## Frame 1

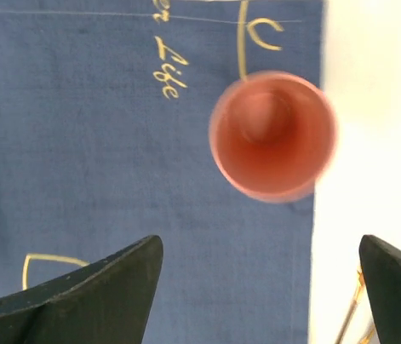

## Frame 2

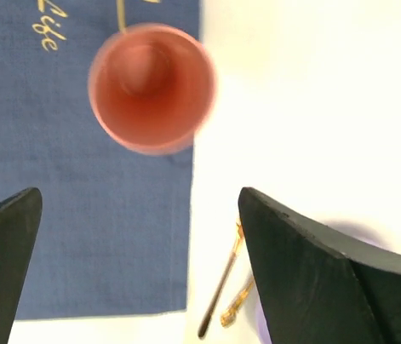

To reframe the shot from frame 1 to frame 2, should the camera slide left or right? right
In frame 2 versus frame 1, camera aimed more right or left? right
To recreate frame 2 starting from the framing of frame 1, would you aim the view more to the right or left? right
